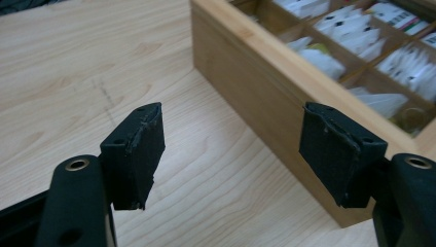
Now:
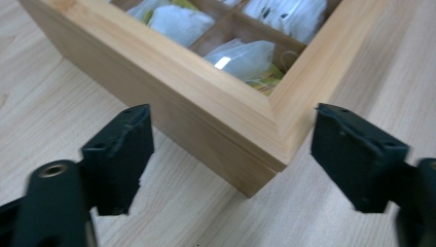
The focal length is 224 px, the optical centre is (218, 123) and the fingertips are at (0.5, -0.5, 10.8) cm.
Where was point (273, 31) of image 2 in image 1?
[403, 88]
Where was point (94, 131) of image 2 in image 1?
[212, 130]
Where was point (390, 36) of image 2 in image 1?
out of view
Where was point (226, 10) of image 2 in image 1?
[361, 63]
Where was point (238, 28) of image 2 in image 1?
[365, 79]
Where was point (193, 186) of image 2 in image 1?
[291, 201]
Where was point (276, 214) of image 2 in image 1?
out of view
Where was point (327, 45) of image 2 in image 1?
out of view
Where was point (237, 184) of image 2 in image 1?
[332, 212]
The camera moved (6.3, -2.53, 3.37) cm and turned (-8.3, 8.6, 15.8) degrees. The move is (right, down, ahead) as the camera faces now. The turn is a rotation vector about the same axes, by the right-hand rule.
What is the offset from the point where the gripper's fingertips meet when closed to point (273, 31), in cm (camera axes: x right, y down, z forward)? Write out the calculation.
In image 1: (403, 88)
Lens distortion: small
Without the rotation = (403, 88) rotated by (8.3, -8.6, -15.8) degrees = (340, 17)
Disparity in x = 340 − 273 = 67 px
Pixels from centre = 340 − 218 = 122 px
Depth = (focal length × move right − pixels from centre × move ahead) ÷ disparity = (224 × 6.3 − 122 × 3.37) ÷ 67 = (1411.2 − 411.14) ÷ 67 = 1000.06 ÷ 67 = 14.9 cm
Right of the camera = (x − centre x) × depth ÷ focal length = (273 − 218) × 14.9 ÷ 224 = 3.7 cm
Down from the camera = (y − centre y) × depth ÷ focal length = (31 − 123) × 14.9 ÷ 224 = -6.1 cm
From the fingertips = (right, down, depth) − fingertips = (3.7, -6.1, 14.9) − (0.5, -0.5, 10.8) = (3.2, -5.6, 4.1) cm
Between the fingers? no
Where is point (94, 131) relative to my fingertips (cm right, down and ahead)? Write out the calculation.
In image 1: (212, 130)
Lens distortion: small
Without the rotation = (212, 130) rotated by (8.3, -8.6, -15.8) degrees = (176, 104)
Disparity in x = 176 − 94 = 82 px
Pixels from centre = 176 − 218 = -42 px
Depth = (focal length × move right − pixels from centre × move ahead) ÷ disparity = (224 × 6.3 − (-42) × 3.37) ÷ 82 = (1411.2 − (-141.54)) ÷ 82 = 1552.74 ÷ 82 = 18.9 cm
Right of the camera ≈ -10.6 cm
Down from the camera ≈ 0.6 cm
From the fingertips = (right, down, depth) − fingertips = (-10.6, 0.6, 18.9) − (0.5, -0.5, 10.8) = (-11.1, 1.1, 8.1) cm
Between the fingers? no
